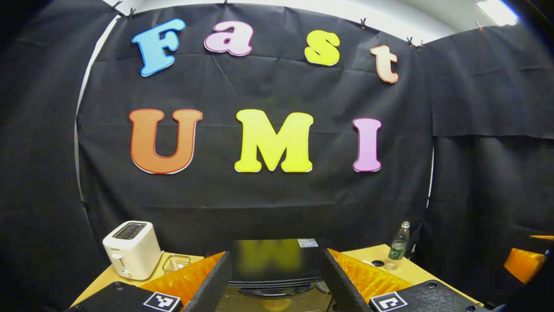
1. Estimate the distance from the camera to point <423, 140>. Give it in millimetres. Roughly is fine.
854 millimetres.
2. Point <155, 188> — depth (millimetres)? Roughly is fine.
658 millimetres.
3. How far from the camera would you say point <249, 157> is (millimetres)? Roughly is fine.
776 millimetres.
4. distance from camera to point <381, 143> (millimetres)? Roughly is fine.
831 millimetres.
5. How far is point <207, 203> from where the picture was taken (millimetres)? Roughly is fine.
711 millimetres.
6. For this image, determine the depth of point <291, 262>. Give it in millimetres. Roughly is fine.
356 millimetres.
7. Could you check if point <299, 230> is closer to the camera than 1000 millimetres? Answer yes or no.
Yes.
